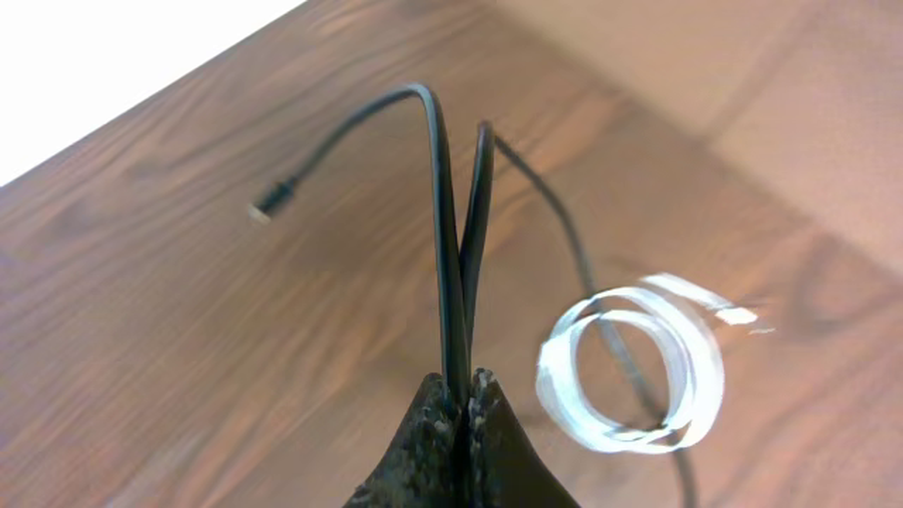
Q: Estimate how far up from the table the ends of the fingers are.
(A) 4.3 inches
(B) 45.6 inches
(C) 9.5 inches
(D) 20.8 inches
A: (C)
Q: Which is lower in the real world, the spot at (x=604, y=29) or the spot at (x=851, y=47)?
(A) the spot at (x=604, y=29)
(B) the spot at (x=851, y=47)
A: (A)
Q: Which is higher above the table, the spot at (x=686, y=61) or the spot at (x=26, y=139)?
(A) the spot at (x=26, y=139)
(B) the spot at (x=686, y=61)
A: (B)
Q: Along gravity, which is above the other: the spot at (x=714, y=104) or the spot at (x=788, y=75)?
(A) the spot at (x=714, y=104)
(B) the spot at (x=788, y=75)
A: (B)
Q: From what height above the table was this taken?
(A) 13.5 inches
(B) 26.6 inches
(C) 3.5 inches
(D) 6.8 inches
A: (A)
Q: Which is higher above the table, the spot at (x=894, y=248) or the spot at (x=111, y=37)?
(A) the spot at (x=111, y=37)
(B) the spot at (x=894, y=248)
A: (A)
